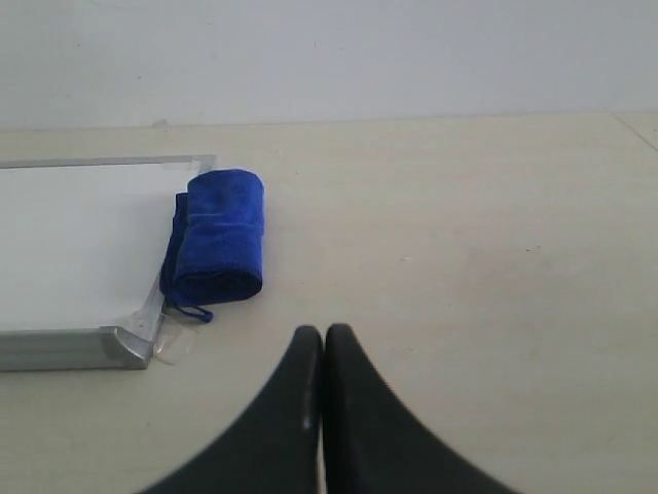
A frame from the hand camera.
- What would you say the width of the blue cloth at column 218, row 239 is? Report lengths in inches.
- 3.2 in
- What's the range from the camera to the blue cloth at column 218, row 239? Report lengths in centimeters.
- 39.6 cm
